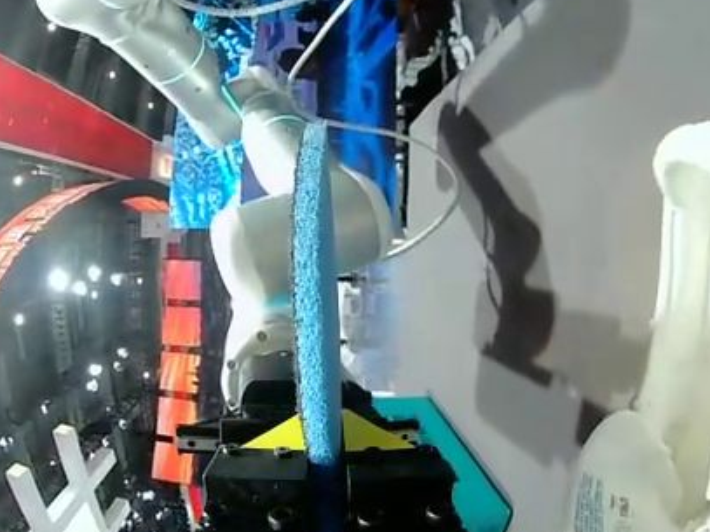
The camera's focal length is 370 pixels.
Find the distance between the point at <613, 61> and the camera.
0.23 meters
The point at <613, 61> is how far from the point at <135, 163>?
6.85 meters
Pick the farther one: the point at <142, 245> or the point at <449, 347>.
the point at <142, 245>
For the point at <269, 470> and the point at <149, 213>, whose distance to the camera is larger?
the point at <149, 213>
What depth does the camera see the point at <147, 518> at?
4.99 meters
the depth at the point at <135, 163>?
5.49 meters
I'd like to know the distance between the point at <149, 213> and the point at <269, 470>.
7.46 meters
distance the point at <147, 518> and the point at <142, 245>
5.34 meters
